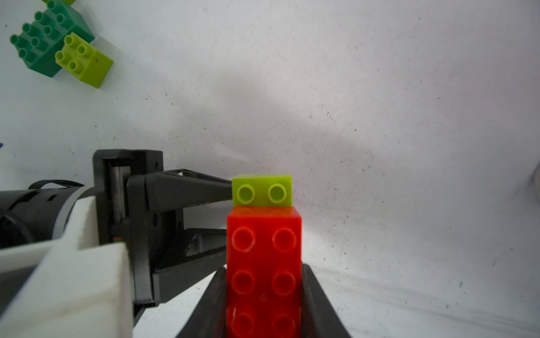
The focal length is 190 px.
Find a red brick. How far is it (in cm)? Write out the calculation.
Position in the image: (262, 234)
Endpoints: (226, 272), (301, 272)
Size in pixels = 301 - 226 = 75 px
Physical size: about 3.1 cm
Depth = focal length * physical size / size in pixels = 190 * 3.1 / 75 = 7.9 cm
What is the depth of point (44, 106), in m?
0.20
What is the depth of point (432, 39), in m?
0.17
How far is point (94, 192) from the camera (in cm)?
10.8
